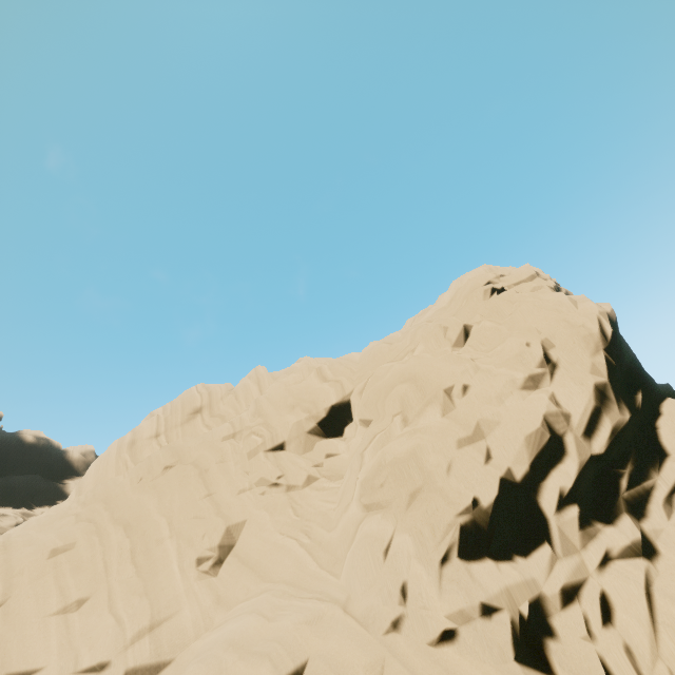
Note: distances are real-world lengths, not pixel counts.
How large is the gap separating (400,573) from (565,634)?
414 centimetres

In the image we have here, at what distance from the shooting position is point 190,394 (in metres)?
27.2

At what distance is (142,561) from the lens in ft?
42.8

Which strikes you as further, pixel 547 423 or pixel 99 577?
pixel 99 577

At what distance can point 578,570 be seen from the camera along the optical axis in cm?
925

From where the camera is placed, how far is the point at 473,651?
26.0 ft

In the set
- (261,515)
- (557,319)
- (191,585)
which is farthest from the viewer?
(261,515)

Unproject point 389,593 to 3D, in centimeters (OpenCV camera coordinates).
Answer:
(141, 689, 909)

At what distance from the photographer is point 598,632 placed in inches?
330

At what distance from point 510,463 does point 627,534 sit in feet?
11.3

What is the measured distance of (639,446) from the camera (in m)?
11.1

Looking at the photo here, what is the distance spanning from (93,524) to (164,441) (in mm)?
8951

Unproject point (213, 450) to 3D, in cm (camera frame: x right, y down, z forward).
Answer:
(-710, 650, 1934)

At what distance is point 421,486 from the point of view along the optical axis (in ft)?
34.3

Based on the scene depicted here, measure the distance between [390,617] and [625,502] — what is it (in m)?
7.88

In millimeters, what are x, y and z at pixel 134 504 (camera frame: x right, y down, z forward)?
(-9719, 8002, 16156)

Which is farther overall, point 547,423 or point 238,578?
point 238,578

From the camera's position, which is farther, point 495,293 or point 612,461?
point 495,293

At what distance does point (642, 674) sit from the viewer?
7.90 meters

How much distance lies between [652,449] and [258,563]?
1430 centimetres

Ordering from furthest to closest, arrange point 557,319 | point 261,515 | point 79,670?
1. point 261,515
2. point 557,319
3. point 79,670

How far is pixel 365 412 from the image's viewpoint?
15.8m

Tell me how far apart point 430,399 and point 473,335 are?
4601 mm
